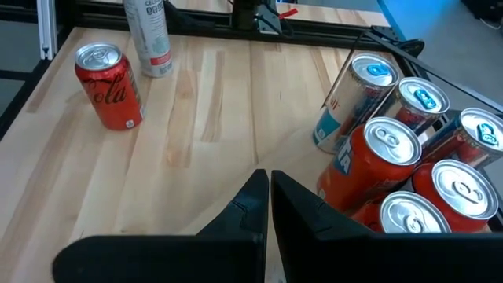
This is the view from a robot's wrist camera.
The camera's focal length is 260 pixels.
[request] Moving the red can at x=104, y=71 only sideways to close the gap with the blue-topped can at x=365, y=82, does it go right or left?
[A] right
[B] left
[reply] A
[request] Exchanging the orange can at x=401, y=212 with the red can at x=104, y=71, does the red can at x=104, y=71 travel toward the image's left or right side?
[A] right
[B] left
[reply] A
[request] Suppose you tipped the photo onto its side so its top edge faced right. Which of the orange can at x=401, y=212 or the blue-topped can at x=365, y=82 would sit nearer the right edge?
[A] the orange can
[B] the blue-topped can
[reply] B
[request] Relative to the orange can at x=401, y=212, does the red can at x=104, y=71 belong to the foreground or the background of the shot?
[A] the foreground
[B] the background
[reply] B
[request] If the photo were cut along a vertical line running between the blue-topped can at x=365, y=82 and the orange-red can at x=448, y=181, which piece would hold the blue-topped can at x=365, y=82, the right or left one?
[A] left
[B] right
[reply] A
